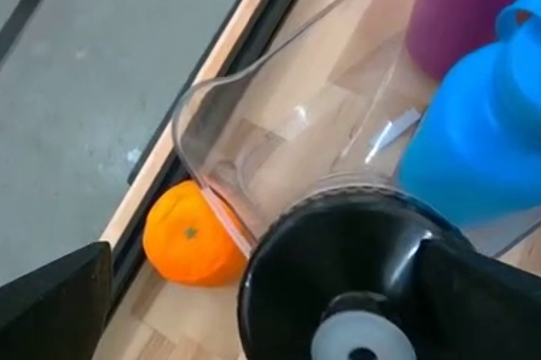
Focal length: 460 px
Starting at the camera, which would the arm touch after the longer straight move, the orange at column 185, row 234 or the blue bottle at column 526, row 118?
a. the orange b. the blue bottle
-> a
Trimming the image upward from its lower edge, which of the orange at column 185, row 234 or the blue bottle at column 526, row 118 is the last to be trimmed off?
a. the blue bottle b. the orange
-> a
If the camera focused exactly on the blue bottle at column 526, row 118, would the orange at column 185, row 234 be blurred because it lies behind the focus or in front of the focus?
a. behind the focus b. in front of the focus
-> a
If this photo were printed on thin paper and viewed from the printed side, on which side would the orange at column 185, row 234 be: right or left?
a. left b. right
-> a
If I tell you to grab whichever is farther left in the image, which do you take, the orange at column 185, row 234 or the blue bottle at column 526, row 118?
a. the blue bottle b. the orange
-> b
